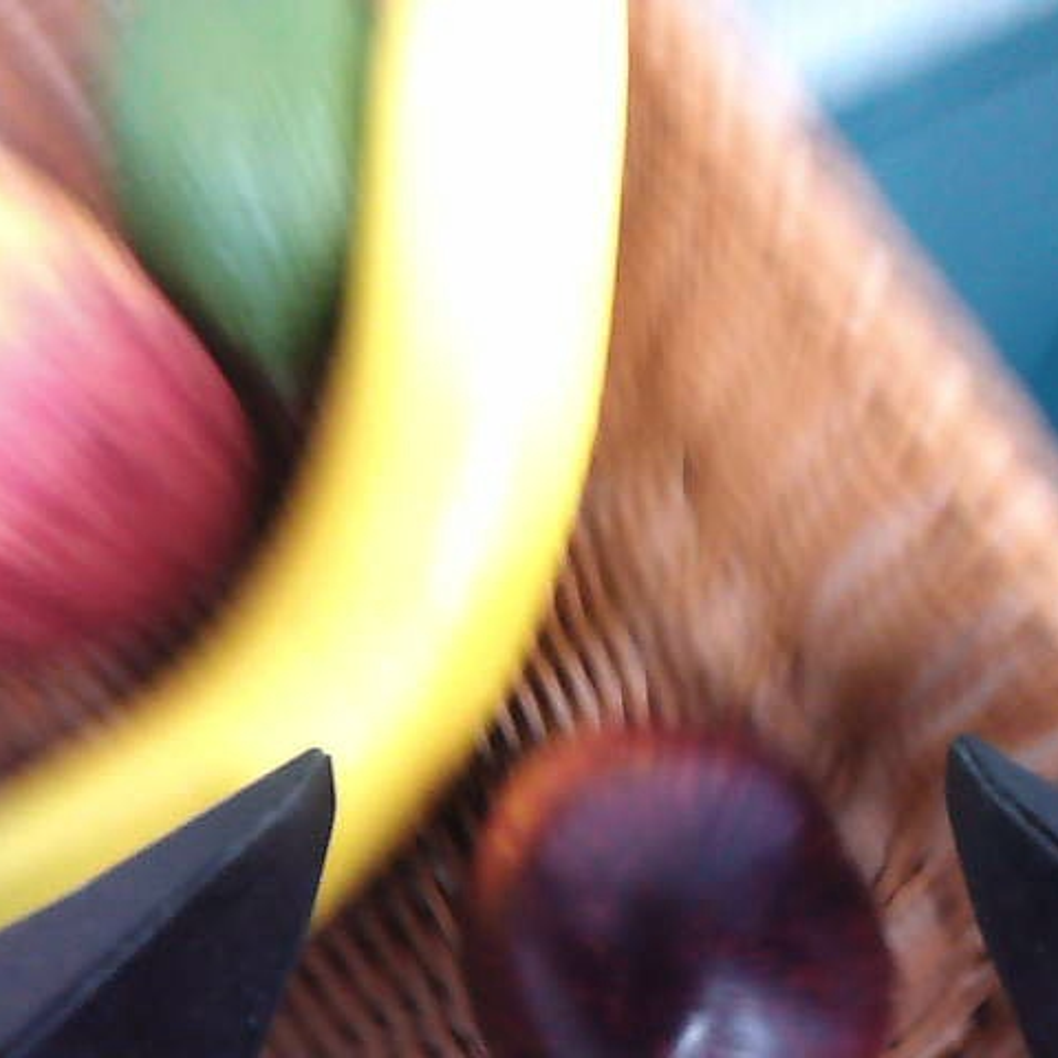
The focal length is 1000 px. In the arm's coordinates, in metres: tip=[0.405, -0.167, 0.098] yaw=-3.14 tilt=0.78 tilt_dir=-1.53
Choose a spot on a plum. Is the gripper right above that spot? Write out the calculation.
Plum: at (684, 904)
Going straight down, the gripper lands at: (655, 787)
Error right in the picture ≈ 0.003 m
Error up in the picture ≈ -0.015 m
Picture right, in the arm's axes = (cos(yaw), sin(yaw)) = (cos(-3.14), sin(-3.14)) = (-1.000, -0.002)
Picture up, in the arm's axes = (-sin(yaw), cos(yaw)) = (0.002, -1.000)
Move = error right · picture right + error up · picture up = 0.003 · (-1.000, -0.002) + (-0.015) · (0.002, -1.000) = (-0.003, 0.015) m
New position = tip + move = (0.405, -0.167) + (-0.003, 0.015) = (0.402, -0.152) m
Length of the move = √((-0.003)² + 0.015²) = 0.015 m
Lined up (within 0.02 m)? 0.015 < 0.02, so yes
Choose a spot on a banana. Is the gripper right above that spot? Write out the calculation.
Banana: at (444, 441)
Going straight down, the gripper lands at: (655, 787)
Error right in the picture ≈ -0.032 m
Error up in the picture ≈ 0.051 m
Picture right, in the arm's axes = (cos(yaw), sin(yaw)) = (cos(-3.14), sin(-3.14)) = (-1.000, -0.002)
Picture up, in the arm's axes = (-sin(yaw), cos(yaw)) = (0.002, -1.000)
Move = error right · picture right + error up · picture up = -0.032 · (-1.000, -0.002) + 0.051 · (0.002, -1.000) = (0.032, -0.051) m
New position = tip + move = (0.405, -0.167) + (0.032, -0.051) = (0.437, -0.218) m
Length of the move = √(0.032² + (-0.051)²) = 0.060 m
Lined up (within 0.02 m)? 0.060 ≥ 0.02, so no
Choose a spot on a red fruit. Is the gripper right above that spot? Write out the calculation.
Red fruit: at (67, 466)
Going straight down, the gripper lands at: (655, 787)
Error right in the picture ≈ -0.083 m
Error up in the picture ≈ 0.044 m
Picture right, in the arm's axes = (cos(yaw), sin(yaw)) = (cos(-3.14), sin(-3.14)) = (-1.000, -0.002)
Picture up, in the arm's axes = (-sin(yaw), cos(yaw)) = (0.002, -1.000)
Move = error right · picture right + error up · picture up = -0.083 · (-1.000, -0.002) + 0.044 · (0.002, -1.000) = (0.083, -0.044) m
New position = tip + move = (0.405, -0.167) + (0.083, -0.044) = (0.488, -0.211) m
Length of the move = √(0.083² + (-0.044)²) = 0.094 m
Lined up (within 0.02 m)? 0.094 ≥ 0.02, so no
